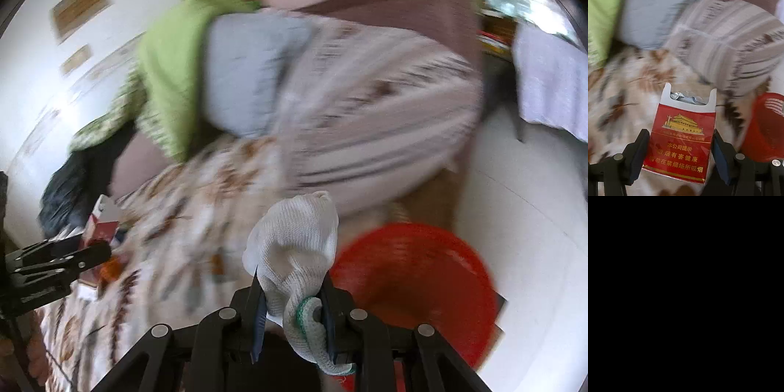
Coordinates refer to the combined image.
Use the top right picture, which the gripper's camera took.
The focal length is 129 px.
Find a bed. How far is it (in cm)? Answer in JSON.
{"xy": [621, 105], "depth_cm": 34.7}
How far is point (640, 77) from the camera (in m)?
0.420
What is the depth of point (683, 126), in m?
0.107
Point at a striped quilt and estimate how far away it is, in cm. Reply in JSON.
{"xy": [721, 43], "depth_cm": 31.1}
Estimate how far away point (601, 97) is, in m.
0.381
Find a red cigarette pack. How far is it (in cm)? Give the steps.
Position in the image: (680, 136)
Endpoints: (653, 126), (712, 138)
Apparent size = sqrt((712 - 653)^2 + (138 - 126)^2) = 60 px
Actual size: about 5.2 cm
Distance = focal length * actual size / apparent size = 129 * 5.2 / 60 = 11.2 cm
